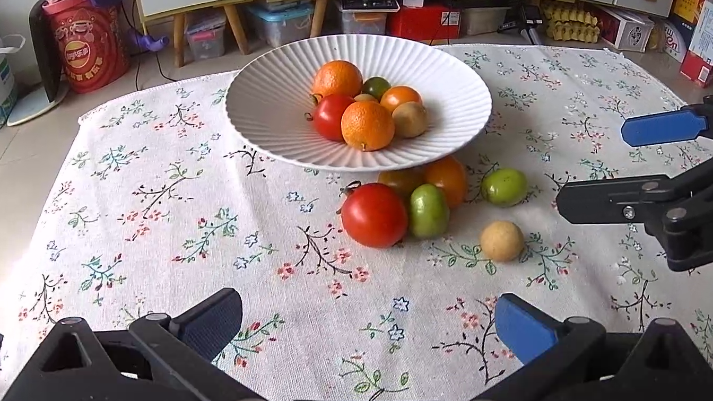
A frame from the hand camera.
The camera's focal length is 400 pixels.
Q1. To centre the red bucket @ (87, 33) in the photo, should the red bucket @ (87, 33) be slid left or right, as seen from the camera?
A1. right

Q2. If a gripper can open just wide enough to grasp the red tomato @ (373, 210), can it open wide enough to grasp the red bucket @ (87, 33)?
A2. no

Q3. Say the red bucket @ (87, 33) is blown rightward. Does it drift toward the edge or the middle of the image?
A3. the middle

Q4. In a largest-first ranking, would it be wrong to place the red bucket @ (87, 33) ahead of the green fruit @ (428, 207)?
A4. no

